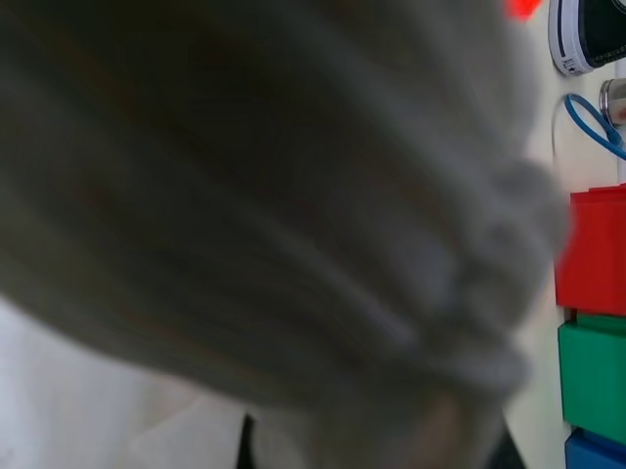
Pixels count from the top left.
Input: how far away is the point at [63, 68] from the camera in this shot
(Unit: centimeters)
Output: 9cm
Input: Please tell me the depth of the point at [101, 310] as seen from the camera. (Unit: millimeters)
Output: 95mm
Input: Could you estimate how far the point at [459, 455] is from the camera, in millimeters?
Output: 61mm
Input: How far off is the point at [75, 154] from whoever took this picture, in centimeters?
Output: 9cm
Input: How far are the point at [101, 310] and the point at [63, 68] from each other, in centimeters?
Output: 6cm
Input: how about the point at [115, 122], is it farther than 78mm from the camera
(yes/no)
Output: Yes
